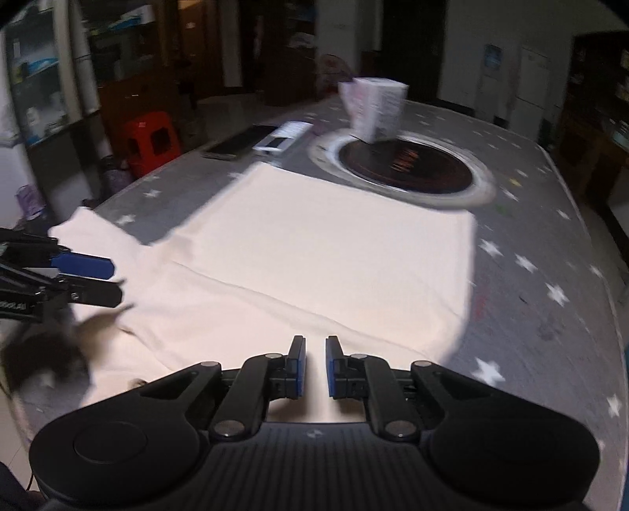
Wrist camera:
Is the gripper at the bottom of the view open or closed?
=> It is slightly open, with a gap between its two fingers.
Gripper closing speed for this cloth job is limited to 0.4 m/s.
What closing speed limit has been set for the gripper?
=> The gripper's closing speed is limited to 0.4 m/s.
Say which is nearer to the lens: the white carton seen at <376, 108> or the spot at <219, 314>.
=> the spot at <219, 314>
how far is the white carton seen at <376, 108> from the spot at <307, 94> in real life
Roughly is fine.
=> Estimated: 3.8 m.
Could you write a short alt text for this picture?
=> Black robot grippers reach towards a pale cloth on a grey table patterned with white stars.
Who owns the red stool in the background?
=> The photo can't tell me that.
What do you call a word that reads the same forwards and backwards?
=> A word like that is called a palindrome.
